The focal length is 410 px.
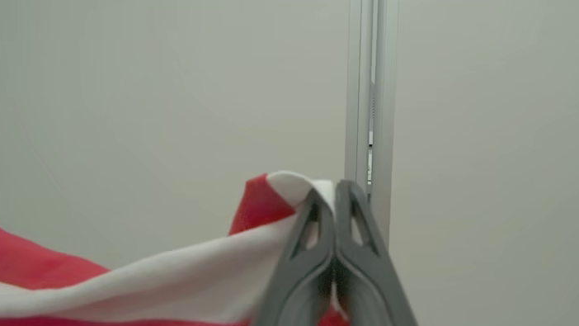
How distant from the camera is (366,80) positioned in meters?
0.627

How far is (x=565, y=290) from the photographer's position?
0.533m

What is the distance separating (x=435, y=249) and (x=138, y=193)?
0.516 m

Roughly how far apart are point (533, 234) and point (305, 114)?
384mm

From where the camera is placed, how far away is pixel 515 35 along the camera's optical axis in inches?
22.09

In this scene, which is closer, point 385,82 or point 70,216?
point 385,82

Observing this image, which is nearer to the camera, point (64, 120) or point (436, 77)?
point (436, 77)

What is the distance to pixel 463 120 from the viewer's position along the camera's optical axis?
23.14 inches

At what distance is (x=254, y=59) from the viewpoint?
67.4cm

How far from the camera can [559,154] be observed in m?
0.540

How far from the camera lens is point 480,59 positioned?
57.8 cm

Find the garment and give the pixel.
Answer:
(9, 323)

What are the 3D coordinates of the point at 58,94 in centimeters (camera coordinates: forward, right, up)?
(79.9, -42.9, 12.9)

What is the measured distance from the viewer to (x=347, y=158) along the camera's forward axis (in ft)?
2.079

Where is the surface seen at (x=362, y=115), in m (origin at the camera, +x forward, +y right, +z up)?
(0.630, 0.114, 0.076)

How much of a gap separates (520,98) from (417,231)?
0.248 m

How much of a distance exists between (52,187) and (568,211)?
88.3 centimetres
